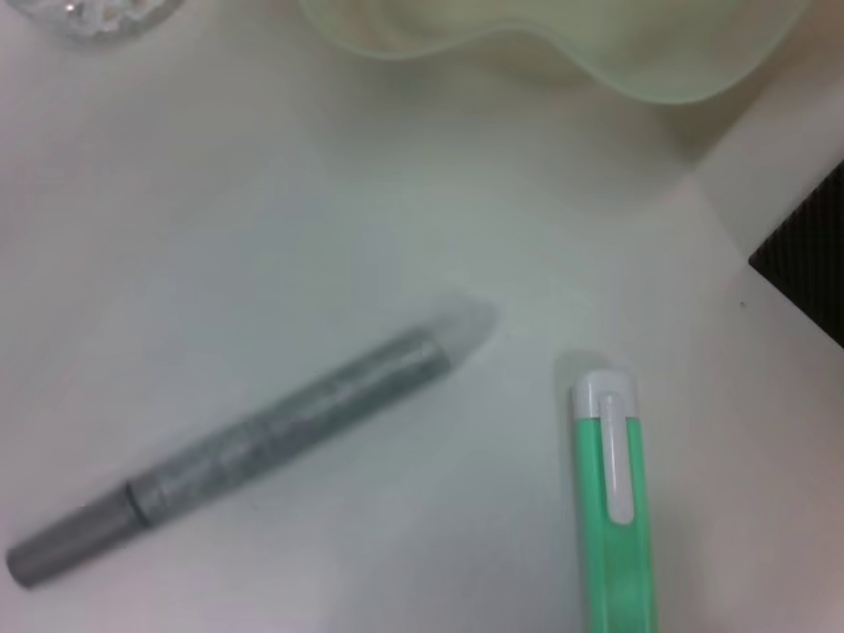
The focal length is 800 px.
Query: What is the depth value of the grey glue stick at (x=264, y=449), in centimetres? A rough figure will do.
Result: Approx. 20 centimetres.
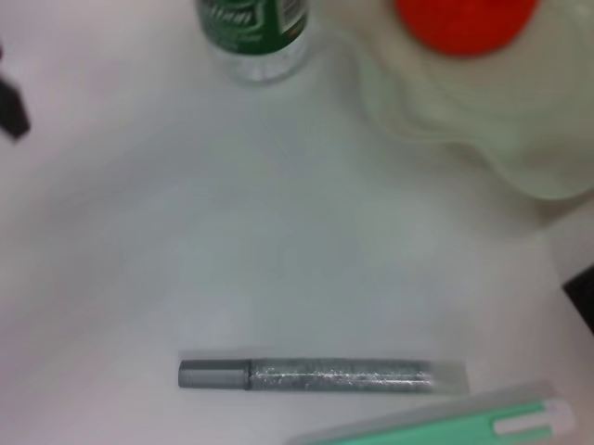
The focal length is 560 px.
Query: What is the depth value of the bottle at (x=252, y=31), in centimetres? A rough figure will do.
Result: Approx. 28 centimetres.
